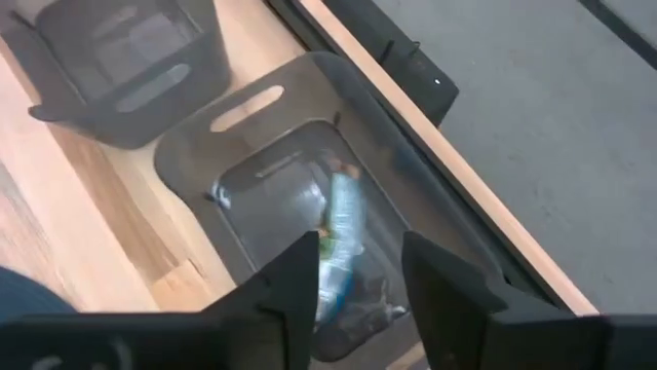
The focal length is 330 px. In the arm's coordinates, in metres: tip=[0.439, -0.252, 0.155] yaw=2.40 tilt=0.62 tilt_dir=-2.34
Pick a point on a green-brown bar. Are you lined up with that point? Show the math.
Green-brown bar: at (327, 245)
Going straight down, the gripper lands at: (341, 261)
Offset right in the image ≈ -0.009 m
Offset up in the image ≈ 0.011 m
Image right, in the arm's axes = (cos(yaw), sin(yaw)) = (cos(2.40), sin(2.40)) = (-0.737, 0.675)
Image up, in the arm's axes = (-sin(yaw), cos(yaw)) = (-0.675, -0.737)
Move = offset right × image right + offset up × image up = -0.009 × (-0.737, 0.675) + 0.011 × (-0.675, -0.737) = (-0.001, -0.014) m
Goal = tip + move = (0.439, -0.252) + (-0.001, -0.014) = (0.438, -0.266) m
Length of the move = √((-0.001)² + (-0.014)²) = 0.014 m
Lined up (within 0.02 m)? 0.014 < 0.02, so yes
